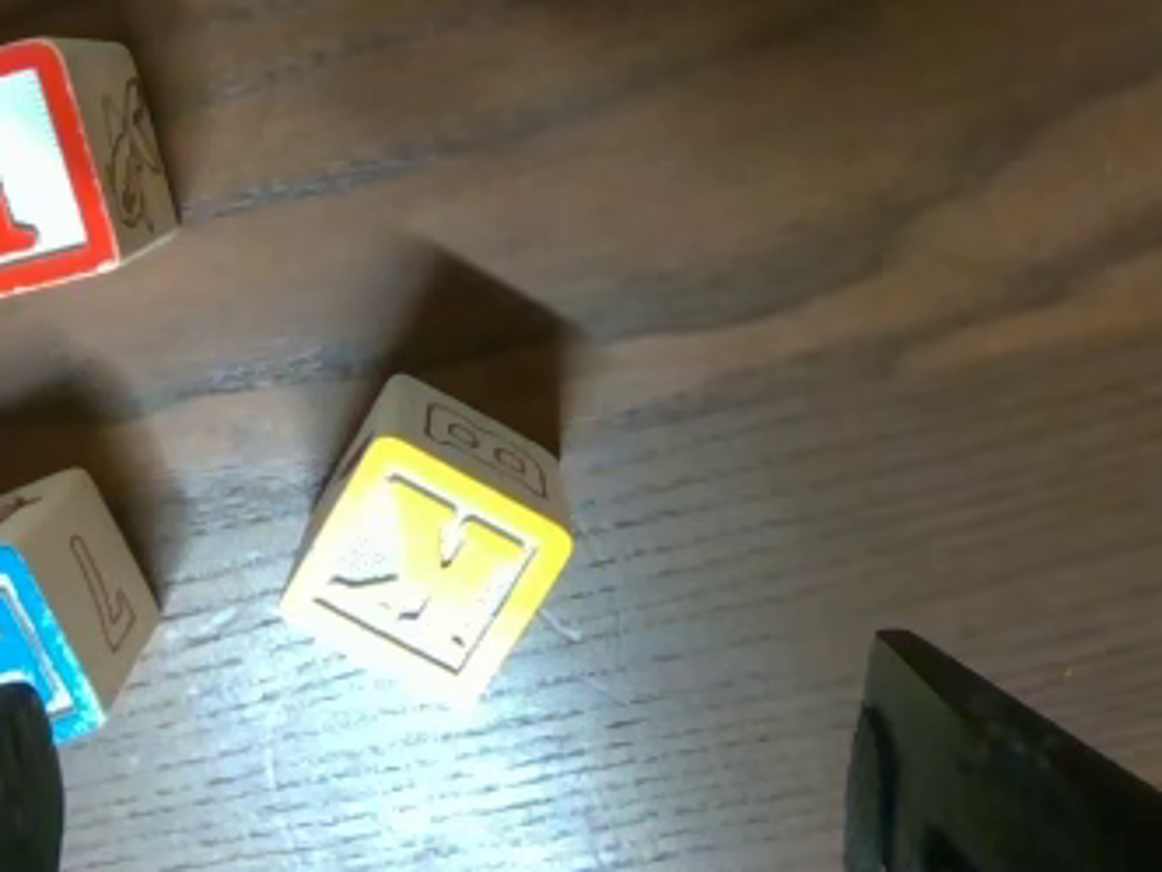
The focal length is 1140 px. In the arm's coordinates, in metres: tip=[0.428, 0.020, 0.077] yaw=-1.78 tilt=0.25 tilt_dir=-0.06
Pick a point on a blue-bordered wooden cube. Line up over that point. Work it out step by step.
Blue-bordered wooden cube: pixel (19, 604)
Where the gripper would land: (441, 526)
Offset right in the image ~ -0.058 m
Offset up in the image ~ -0.013 m
Image right, in the arm's axes = (cos(yaw), sin(yaw)) = (cos(-1.78), sin(-1.78)) = (-0.208, -0.978)
Image up, in the arm's axes = (-sin(yaw), cos(yaw)) = (0.978, -0.208)
Move = offset right * image right + offset up * image up = -0.058 * (-0.208, -0.978) + (-0.013) * (0.978, -0.208) = (-0.001, 0.059) m
New position = tip + move = (0.428, 0.020) + (-0.001, 0.059) = (0.427, 0.079) m
Length of the move = sqrt((-0.001)**2 + 0.059**2) = 0.059 m
Lined up before the move (within 0.02 m)? 0.059 >= 0.02, so no
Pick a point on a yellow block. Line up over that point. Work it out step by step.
Yellow block: pixel (439, 558)
Where the gripper would land: (441, 526)
Offset right in the image ~ 0.000 m
Offset up in the image ~ -0.005 m
Image right, in the arm's axes = (cos(yaw), sin(yaw)) = (cos(-1.78), sin(-1.78)) = (-0.208, -0.978)
Image up, in the arm's axes = (-sin(yaw), cos(yaw)) = (0.978, -0.208)
Move = offset right * image right + offset up * image up = 0.000 * (-0.208, -0.978) + (-0.005) * (0.978, -0.208) = (-0.005, 0.001) m
New position = tip + move = (0.428, 0.020) + (-0.005, 0.001) = (0.423, 0.021) m
Length of the move = sqrt((-0.005)**2 + 0.001**2) = 0.005 m
Lined up before the move (within 0.02 m)? 0.005 < 0.02, so yes
